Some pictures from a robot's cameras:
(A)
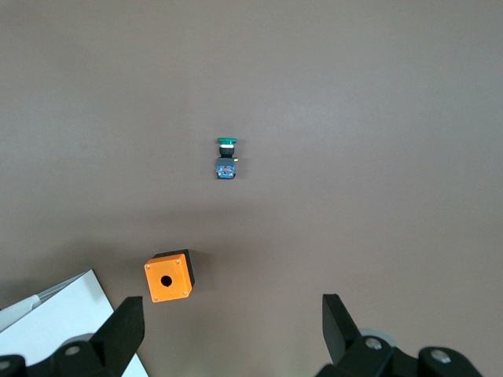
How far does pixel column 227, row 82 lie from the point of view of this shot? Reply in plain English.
In camera coordinates, pixel column 227, row 82 has a depth of 59.3 cm.
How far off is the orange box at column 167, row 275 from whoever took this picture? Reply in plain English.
The camera is separated from the orange box at column 167, row 275 by 58.5 cm.
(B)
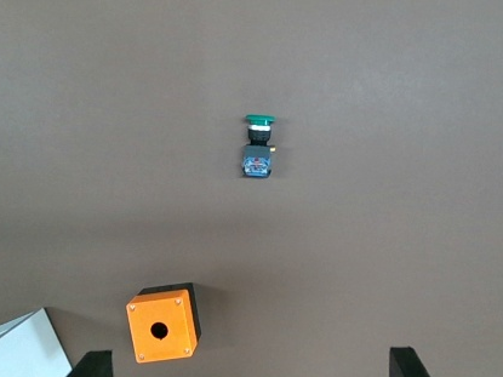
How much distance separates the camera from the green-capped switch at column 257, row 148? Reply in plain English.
Seen from the camera, the green-capped switch at column 257, row 148 lies at a depth of 59.3 cm.
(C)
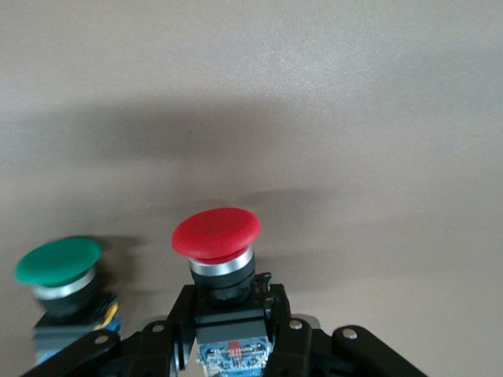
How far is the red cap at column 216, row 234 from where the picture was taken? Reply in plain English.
In this image, the depth of the red cap at column 216, row 234 is roughly 13.1 cm.
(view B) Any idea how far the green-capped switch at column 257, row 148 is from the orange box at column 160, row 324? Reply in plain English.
In the real scene, the green-capped switch at column 257, row 148 and the orange box at column 160, row 324 are separated by 25.8 cm, point to point.
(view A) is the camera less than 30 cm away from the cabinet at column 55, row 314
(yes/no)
No.
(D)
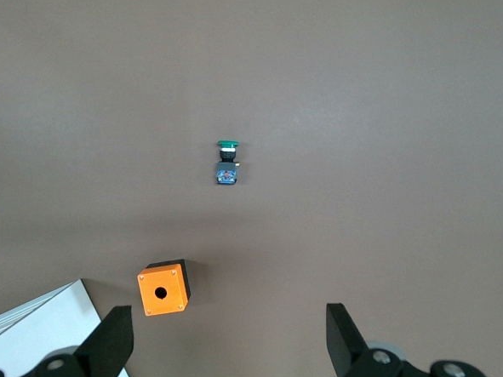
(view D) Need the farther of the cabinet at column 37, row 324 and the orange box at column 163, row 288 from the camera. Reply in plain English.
Comparing the cabinet at column 37, row 324 with the orange box at column 163, row 288, the object at greater depth is the orange box.
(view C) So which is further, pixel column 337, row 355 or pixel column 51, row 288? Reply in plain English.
As for pixel column 337, row 355 and pixel column 51, row 288, the farther away is pixel column 51, row 288.
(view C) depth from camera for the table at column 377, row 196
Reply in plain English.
The table at column 377, row 196 appears at a camera distance of 17.7 cm.
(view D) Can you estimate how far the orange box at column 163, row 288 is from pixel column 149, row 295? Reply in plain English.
The distance from pixel column 149, row 295 to the orange box at column 163, row 288 is 2.7 cm.
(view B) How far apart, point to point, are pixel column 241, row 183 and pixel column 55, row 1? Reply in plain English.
Measured point to point, pixel column 241, row 183 and pixel column 55, row 1 are 34.0 cm apart.
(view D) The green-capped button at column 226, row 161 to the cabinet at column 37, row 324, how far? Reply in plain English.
Between the green-capped button at column 226, row 161 and the cabinet at column 37, row 324, the distance is 39.9 cm.
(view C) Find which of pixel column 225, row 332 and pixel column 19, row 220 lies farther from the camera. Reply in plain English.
Ranking pixel column 225, row 332 and pixel column 19, row 220 by depth, the farther comes out as pixel column 19, row 220.
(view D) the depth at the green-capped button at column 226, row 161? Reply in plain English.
The camera sees the green-capped button at column 226, row 161 at a depth of 59.9 cm.
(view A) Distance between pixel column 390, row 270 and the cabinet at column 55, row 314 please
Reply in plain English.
The segment joining pixel column 390, row 270 and the cabinet at column 55, row 314 has a length of 63.4 cm.
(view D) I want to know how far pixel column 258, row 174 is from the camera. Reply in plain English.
Seen from the camera, pixel column 258, row 174 lies at a depth of 62.3 cm.
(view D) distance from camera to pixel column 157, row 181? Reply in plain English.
The range from the camera to pixel column 157, row 181 is 63.1 cm.
